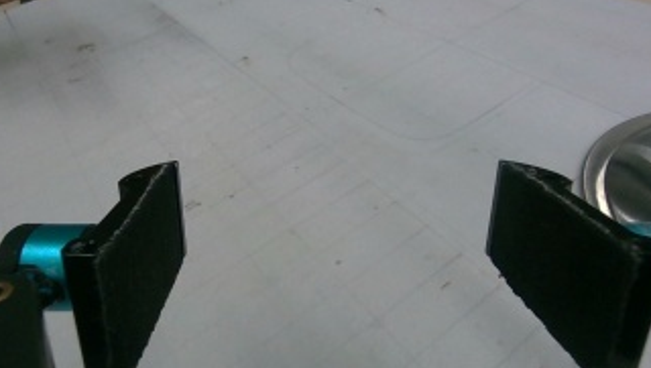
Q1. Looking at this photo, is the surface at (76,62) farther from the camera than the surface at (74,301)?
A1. yes

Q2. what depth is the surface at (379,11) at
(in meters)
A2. ~0.364 meters

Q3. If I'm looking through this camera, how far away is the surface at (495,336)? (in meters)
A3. ~0.170 meters

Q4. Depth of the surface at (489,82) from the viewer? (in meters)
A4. ~0.281 meters

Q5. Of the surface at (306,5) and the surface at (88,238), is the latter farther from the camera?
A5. no

